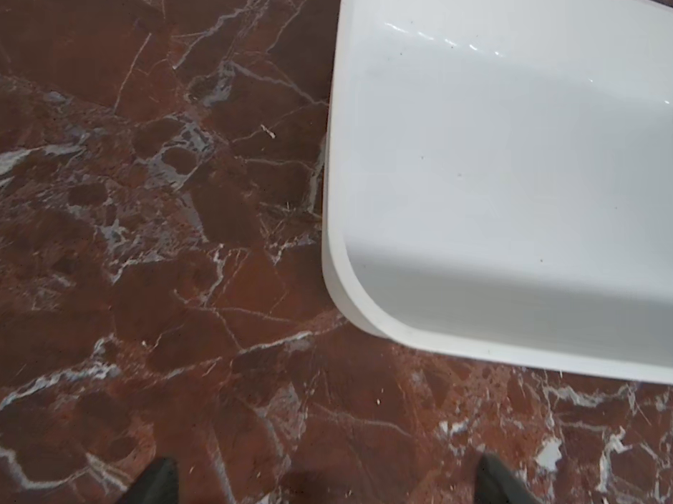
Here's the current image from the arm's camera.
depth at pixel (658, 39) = 36cm.
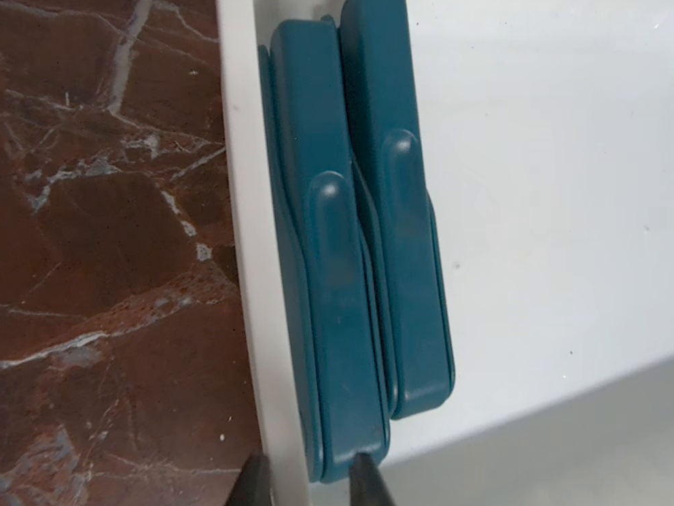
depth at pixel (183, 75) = 16cm.
